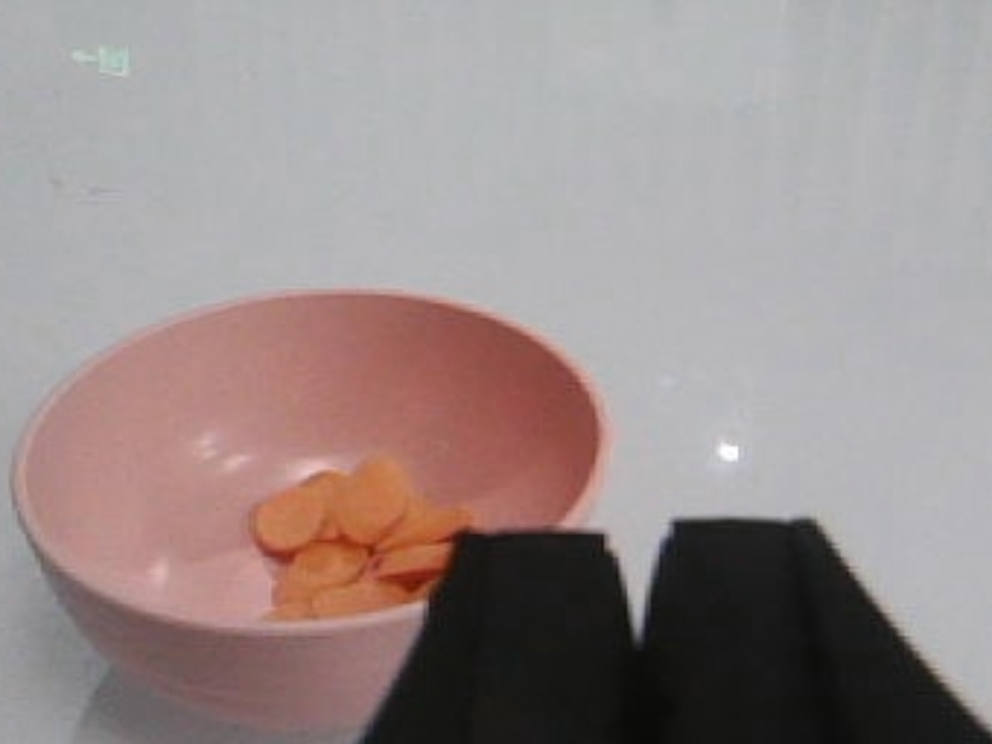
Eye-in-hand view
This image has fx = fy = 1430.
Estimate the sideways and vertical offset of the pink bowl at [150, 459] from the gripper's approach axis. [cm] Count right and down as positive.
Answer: -12.0, 10.9
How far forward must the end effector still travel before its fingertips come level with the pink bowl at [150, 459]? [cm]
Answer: 22.5
